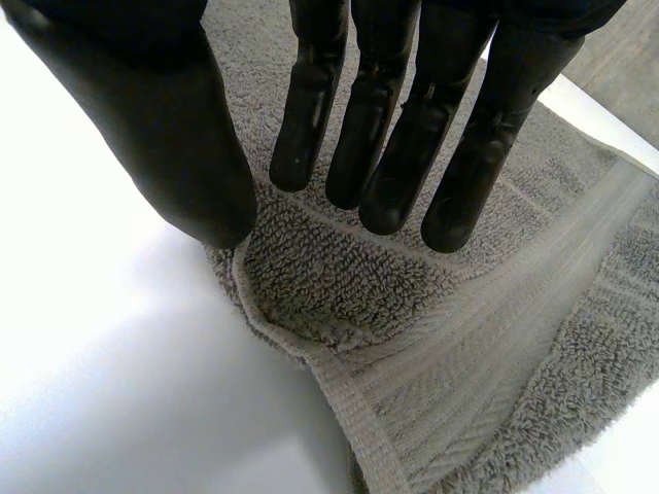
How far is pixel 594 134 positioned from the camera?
493mm

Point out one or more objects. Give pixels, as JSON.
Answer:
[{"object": "towel", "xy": [464, 360]}]

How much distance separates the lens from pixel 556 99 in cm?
52.5

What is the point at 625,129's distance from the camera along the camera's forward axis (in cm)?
54.4

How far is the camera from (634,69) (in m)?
0.538

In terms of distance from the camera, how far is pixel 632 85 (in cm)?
54.3

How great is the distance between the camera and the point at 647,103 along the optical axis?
1.754 ft

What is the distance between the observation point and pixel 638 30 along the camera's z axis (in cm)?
52.8
